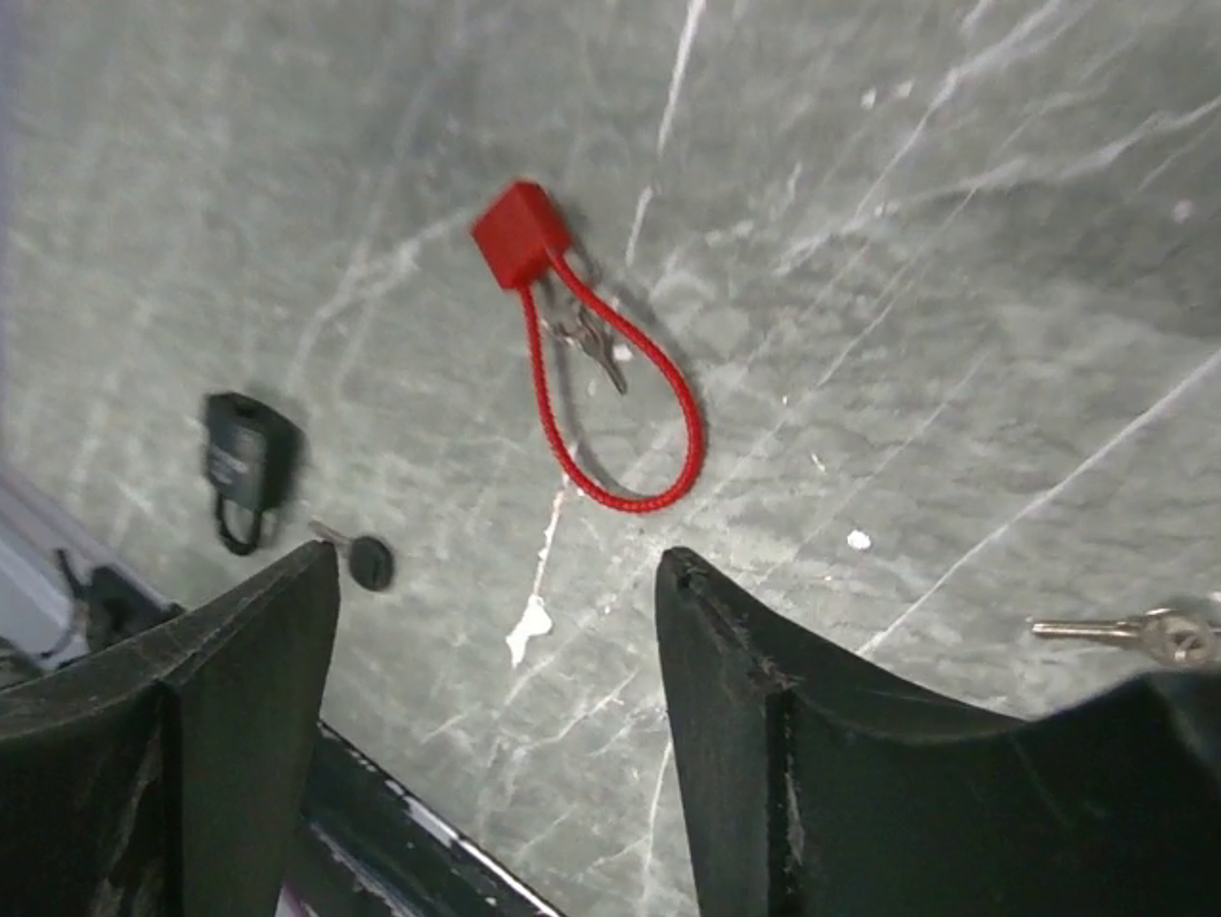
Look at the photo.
Operator: If you crop this photo a little at a time from the bottom edge, which of the slim silver key near x=1166, y=632 or the black metal padlock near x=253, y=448 gets cut off first?
Robot: the slim silver key
Operator: Suppose I rotate this shot 90° counterclockwise to make it portrait. Will the black metal padlock sit lower or higher in the frame than the slim silver key near x=1166, y=632?
Robot: lower
Operator: Once the image is turned upside down by a half-turn rotation, is the slim silver key near x=1166, y=632 on the left or right of the black metal padlock?
Robot: left
Operator: Suppose the gripper picks items starting from the bottom of the frame and working up. Which of the slim silver key near x=1166, y=632 or the black metal padlock does it pick first?
Robot: the slim silver key
Operator: At a constant speed, which of the black metal padlock or the slim silver key near x=1166, y=632 would the camera reach sooner if heading straight for it?
Robot: the slim silver key
